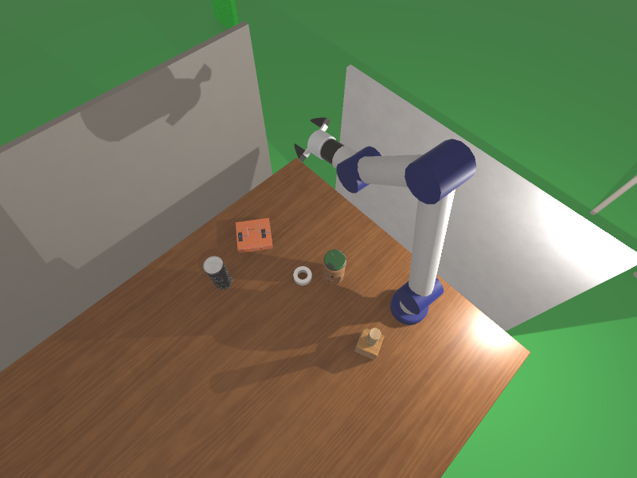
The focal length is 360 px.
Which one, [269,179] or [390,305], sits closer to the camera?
[390,305]

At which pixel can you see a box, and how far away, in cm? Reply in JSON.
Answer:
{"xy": [253, 235], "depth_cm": 114.6}

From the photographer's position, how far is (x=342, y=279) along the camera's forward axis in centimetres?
109.7

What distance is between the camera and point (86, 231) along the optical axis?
1107mm

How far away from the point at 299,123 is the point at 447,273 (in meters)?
1.334

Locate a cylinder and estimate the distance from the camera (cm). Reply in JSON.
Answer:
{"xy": [373, 337], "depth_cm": 88.1}

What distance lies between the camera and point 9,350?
3.936 ft

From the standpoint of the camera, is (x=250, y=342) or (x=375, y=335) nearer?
(x=375, y=335)

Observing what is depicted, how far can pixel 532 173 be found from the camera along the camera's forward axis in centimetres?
210.2

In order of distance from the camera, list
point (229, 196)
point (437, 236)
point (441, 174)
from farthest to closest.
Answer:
point (229, 196) → point (437, 236) → point (441, 174)

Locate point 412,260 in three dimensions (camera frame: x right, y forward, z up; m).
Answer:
(0.217, 0.819, -0.049)

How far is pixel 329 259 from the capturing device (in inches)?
39.36

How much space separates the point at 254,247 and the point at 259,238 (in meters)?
0.034

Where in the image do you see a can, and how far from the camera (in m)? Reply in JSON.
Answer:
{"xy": [217, 272], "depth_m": 0.974}

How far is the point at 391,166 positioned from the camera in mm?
704

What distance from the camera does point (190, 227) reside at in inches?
57.93

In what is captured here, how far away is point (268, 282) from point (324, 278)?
17.3 centimetres

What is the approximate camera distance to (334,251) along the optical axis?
101.2cm

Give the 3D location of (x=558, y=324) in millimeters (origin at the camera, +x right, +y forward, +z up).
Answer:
(1134, 1679, -404)

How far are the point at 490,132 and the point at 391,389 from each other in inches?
75.02
